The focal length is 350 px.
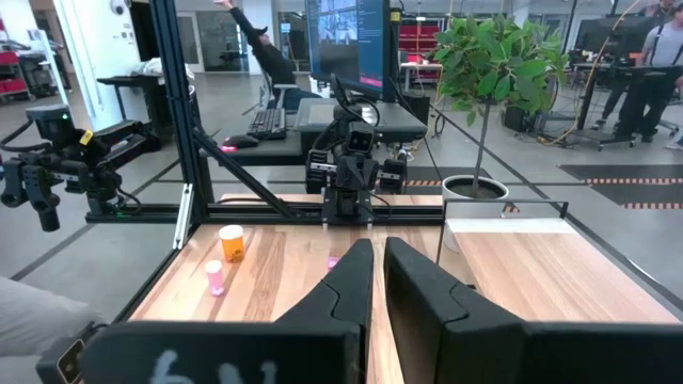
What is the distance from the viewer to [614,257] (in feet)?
7.072

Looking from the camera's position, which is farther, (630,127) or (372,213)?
(630,127)

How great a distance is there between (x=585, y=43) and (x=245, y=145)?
14.338ft

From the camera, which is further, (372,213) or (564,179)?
(564,179)

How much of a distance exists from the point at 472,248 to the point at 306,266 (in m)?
0.335

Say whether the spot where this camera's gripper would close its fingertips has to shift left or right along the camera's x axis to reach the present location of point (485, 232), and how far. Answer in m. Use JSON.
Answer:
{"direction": "right", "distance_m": 0.204}

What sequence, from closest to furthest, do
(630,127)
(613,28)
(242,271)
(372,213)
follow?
(242,271) → (372,213) → (613,28) → (630,127)

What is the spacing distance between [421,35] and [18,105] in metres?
5.372

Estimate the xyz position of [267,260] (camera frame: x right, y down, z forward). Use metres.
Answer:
(-0.161, 0.139, 0.707)

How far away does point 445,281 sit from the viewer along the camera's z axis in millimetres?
74

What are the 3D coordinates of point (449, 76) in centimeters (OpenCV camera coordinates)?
(18.3, -20.6, 60.7)

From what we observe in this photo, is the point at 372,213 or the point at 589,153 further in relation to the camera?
the point at 589,153

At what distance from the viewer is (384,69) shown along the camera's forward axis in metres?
0.964

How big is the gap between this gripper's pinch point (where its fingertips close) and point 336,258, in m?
0.619

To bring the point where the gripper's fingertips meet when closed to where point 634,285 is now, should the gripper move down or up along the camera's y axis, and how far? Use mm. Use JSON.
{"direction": "down", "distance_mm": 94}

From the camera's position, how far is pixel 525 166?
141.59 inches

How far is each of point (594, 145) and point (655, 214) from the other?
186.3cm

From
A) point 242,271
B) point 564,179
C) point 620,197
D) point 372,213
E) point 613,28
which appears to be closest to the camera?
point 242,271

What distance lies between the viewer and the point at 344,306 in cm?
6.4

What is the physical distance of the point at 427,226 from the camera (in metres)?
0.837

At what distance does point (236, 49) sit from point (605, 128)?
5065 mm

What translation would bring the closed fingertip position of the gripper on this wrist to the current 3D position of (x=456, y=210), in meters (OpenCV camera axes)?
(0.174, 0.011, 0.468)

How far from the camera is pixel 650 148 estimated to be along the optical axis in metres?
4.114

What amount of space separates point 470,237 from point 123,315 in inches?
22.73

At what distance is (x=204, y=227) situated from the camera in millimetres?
825

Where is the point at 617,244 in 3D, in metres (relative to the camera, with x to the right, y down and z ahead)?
(1.819, 0.347, 2.289)

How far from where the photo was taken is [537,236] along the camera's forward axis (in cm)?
52.1
